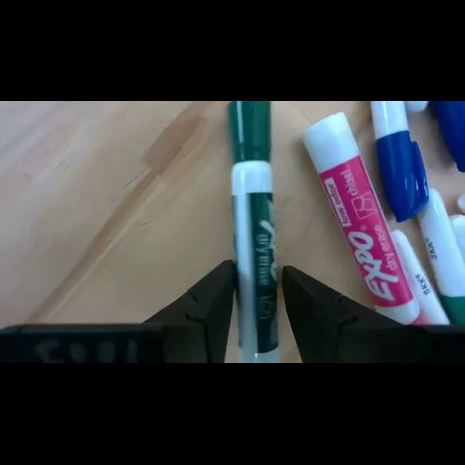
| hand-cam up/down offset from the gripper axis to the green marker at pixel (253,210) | Up: 3.3 cm |
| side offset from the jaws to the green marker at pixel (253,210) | Left: 0.3 cm |
